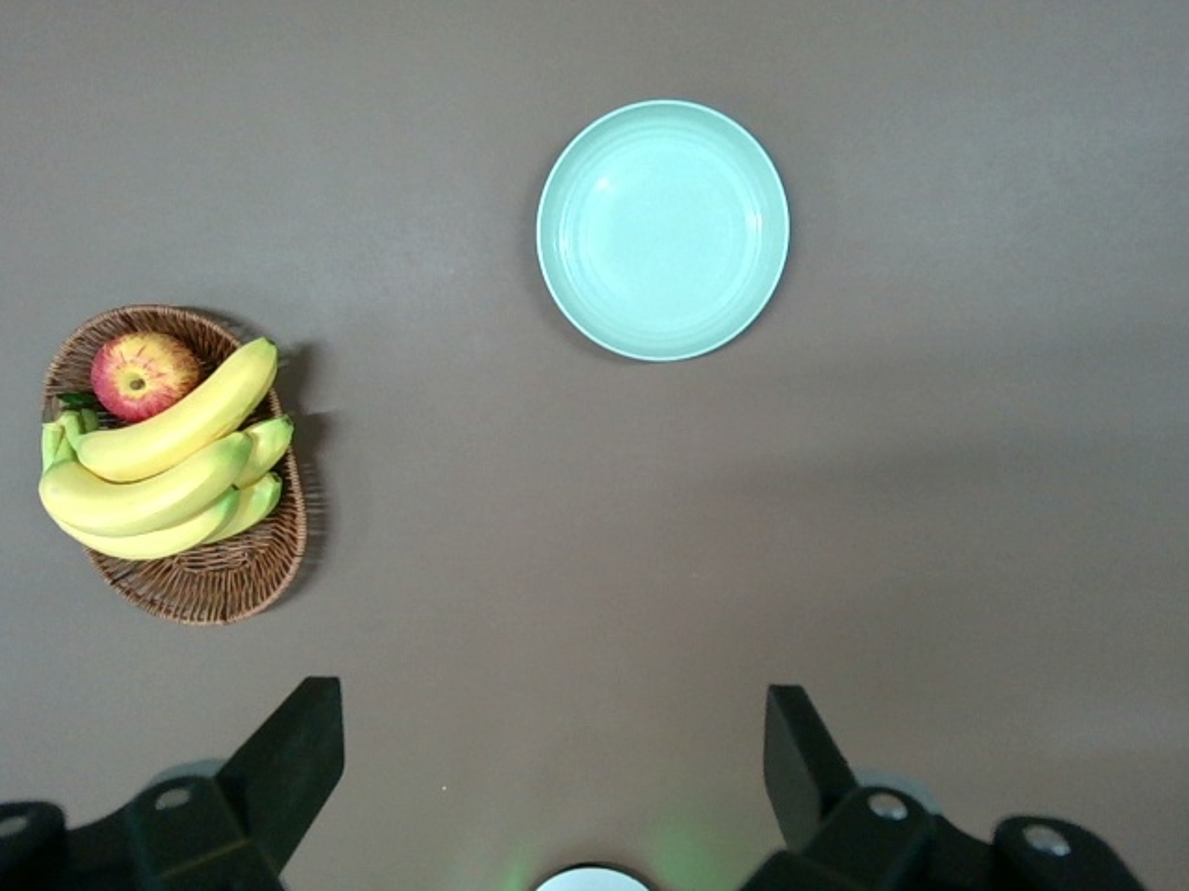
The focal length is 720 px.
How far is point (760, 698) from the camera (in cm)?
67.0
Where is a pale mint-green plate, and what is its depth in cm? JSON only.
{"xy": [662, 214], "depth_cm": 58.1}
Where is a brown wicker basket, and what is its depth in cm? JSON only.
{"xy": [220, 583], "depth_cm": 64.4}
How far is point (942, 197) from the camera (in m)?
0.580
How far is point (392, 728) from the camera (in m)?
0.684
